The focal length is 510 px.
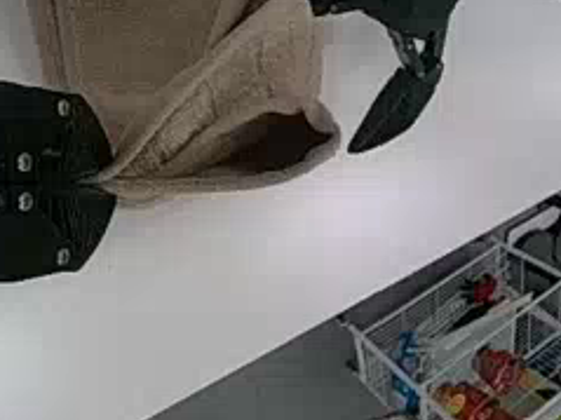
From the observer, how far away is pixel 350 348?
1.91 metres

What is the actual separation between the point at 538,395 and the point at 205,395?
131.9cm

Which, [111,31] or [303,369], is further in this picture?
[303,369]

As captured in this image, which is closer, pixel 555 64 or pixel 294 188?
pixel 294 188

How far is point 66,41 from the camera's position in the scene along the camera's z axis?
32.6cm

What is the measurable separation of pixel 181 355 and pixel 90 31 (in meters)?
0.30

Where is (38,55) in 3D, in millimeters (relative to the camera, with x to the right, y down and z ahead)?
(-159, -102, 329)

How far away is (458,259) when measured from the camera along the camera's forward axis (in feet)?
6.53

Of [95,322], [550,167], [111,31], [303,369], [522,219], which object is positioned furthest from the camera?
[522,219]

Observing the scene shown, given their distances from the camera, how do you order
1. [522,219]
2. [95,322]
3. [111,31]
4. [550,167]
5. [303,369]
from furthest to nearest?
[522,219], [303,369], [550,167], [95,322], [111,31]

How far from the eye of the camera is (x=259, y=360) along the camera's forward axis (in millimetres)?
1717

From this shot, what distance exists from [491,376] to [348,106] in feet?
4.54

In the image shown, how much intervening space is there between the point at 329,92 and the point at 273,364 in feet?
4.73

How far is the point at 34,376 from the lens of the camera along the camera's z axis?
1.381ft

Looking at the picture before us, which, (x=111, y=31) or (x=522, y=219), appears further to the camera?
(x=522, y=219)

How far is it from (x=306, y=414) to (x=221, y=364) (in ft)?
5.08

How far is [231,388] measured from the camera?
1702 mm

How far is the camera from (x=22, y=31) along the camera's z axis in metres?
0.32

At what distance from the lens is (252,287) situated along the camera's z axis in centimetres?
49.9

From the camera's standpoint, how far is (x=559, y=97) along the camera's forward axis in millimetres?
623

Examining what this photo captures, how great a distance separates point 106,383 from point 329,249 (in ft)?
0.80

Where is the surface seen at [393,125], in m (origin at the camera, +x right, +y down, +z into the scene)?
(0.085, -0.064, 0.382)

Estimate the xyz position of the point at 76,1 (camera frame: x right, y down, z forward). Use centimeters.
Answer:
(-13.2, -13.5, 32.0)
